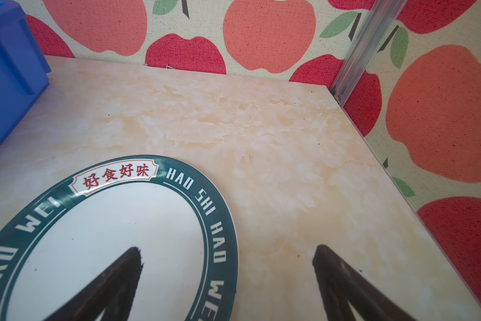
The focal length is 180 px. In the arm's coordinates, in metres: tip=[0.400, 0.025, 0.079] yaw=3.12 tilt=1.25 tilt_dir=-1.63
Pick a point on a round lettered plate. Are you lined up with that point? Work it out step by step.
Round lettered plate: pixel (143, 203)
Where the gripper would land if lowered straight down: (217, 281)
Gap right in the image ≈ -0.075 m
Gap up in the image ≈ 0.064 m
Image right, in the arm's axes = (cos(yaw), sin(yaw)) = (cos(3.12), sin(3.12)) = (-1.000, 0.022)
Image up, in the arm's axes = (-sin(yaw), cos(yaw)) = (-0.022, -1.000)
Move = gap right × image right + gap up × image up = -0.075 × (-1.000, 0.022) + 0.064 × (-0.022, -1.000) = (0.074, -0.066) m
Goal = tip + move = (0.400, 0.025) + (0.074, -0.066) = (0.474, -0.041) m
Length of the move = √(0.074² + (-0.066)²) = 0.099 m
Lined up (within 0.02 m)? 0.099 ≥ 0.02, so no
